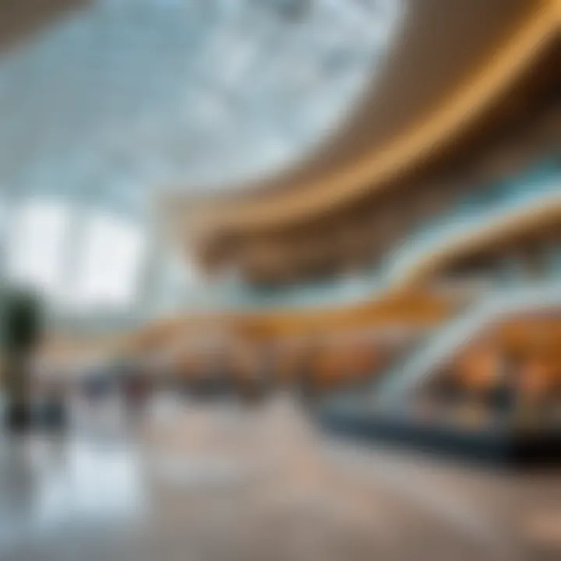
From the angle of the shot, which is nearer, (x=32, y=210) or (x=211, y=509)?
(x=211, y=509)

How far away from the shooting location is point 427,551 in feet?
19.1

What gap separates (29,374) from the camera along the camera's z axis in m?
17.3

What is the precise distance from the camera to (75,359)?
31281mm

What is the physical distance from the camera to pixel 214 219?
1350 inches

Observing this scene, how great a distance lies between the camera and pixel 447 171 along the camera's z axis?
69.3ft

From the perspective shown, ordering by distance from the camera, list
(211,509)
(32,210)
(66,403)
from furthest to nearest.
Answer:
1. (32,210)
2. (66,403)
3. (211,509)

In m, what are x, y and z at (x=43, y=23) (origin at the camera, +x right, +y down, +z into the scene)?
(-2.03, -2.19, 6.80)

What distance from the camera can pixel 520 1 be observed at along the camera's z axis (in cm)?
1176

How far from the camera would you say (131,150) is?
103 feet

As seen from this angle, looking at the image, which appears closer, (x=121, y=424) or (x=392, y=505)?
(x=392, y=505)

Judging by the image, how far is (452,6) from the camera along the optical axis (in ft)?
39.4

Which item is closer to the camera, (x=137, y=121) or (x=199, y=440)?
(x=199, y=440)

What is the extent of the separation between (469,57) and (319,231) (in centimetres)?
1652

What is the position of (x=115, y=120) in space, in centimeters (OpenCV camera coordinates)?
(-555, -539, 2680)

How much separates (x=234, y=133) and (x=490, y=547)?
2316cm

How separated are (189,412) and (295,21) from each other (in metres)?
9.76

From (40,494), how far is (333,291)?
18.1 m

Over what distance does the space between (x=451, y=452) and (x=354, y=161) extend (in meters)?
14.7

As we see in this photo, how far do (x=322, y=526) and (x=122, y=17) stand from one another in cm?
1311

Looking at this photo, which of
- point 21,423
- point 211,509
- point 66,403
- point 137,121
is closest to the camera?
point 211,509

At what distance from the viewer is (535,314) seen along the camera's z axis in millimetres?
13516

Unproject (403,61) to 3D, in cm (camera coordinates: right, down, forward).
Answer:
(233, -412, 1502)
